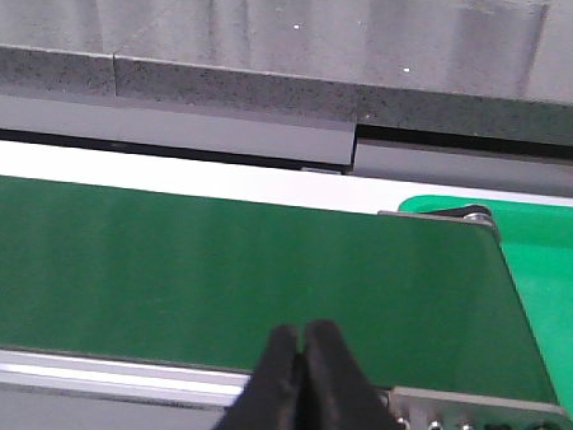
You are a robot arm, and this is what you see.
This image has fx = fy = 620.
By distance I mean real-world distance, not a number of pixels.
Determine the distance from the spot at <347, 51> to the spot at <117, 223>. Answer: 33.7 centimetres.
whats closer to the camera the spot at <451, 110> or the spot at <475, 318> Answer: The spot at <475, 318>.
I need to know which of the spot at <348, 141> and the spot at <352, 220> is farther from the camera. Answer: The spot at <348, 141>.
Can you tell me which is farther away, the spot at <117, 223> or the spot at <479, 188>? Answer: The spot at <479, 188>.
Camera distance of the spot at <347, 51>? Answer: 61.9 centimetres.
